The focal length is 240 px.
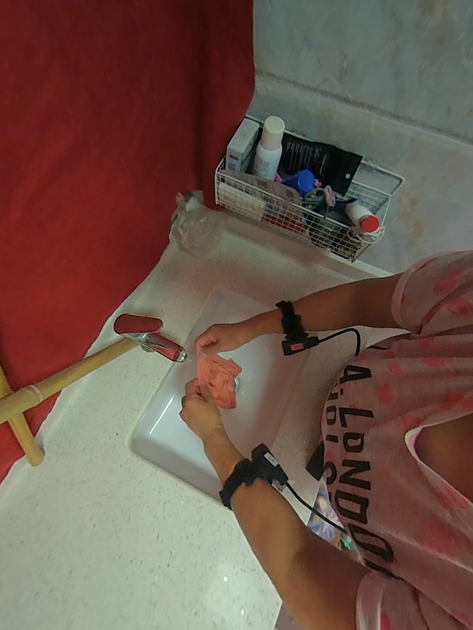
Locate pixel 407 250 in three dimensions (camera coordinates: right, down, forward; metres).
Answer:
(0.381, -0.144, 0.531)

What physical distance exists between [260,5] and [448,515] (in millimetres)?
592

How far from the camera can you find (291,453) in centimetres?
53.8

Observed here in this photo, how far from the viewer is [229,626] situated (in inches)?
17.67

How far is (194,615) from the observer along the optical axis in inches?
17.73

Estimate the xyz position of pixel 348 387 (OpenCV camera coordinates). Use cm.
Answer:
(16.0, 10.4, 34.2)

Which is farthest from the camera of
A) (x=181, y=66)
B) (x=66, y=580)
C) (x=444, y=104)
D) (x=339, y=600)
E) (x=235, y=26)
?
(x=66, y=580)

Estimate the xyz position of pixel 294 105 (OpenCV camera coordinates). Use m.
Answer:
(0.093, -0.337, 0.385)

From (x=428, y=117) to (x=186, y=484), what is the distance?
0.769 metres

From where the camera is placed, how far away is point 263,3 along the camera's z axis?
30.7 cm

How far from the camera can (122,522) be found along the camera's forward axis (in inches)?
19.28

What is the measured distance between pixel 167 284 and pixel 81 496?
507 millimetres

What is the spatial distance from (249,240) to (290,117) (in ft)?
1.110

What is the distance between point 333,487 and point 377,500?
3.21 inches

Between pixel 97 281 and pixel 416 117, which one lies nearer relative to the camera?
pixel 416 117

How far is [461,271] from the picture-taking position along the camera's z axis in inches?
9.48

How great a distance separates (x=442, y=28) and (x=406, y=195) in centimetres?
21.5

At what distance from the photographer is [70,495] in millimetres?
500

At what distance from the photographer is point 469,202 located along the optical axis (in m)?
0.399

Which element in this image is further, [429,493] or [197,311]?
[197,311]

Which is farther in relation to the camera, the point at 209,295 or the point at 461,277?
the point at 209,295

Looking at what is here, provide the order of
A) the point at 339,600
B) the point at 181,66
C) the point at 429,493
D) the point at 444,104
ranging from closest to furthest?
the point at 429,493 < the point at 339,600 < the point at 444,104 < the point at 181,66

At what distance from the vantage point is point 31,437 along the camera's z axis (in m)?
0.460
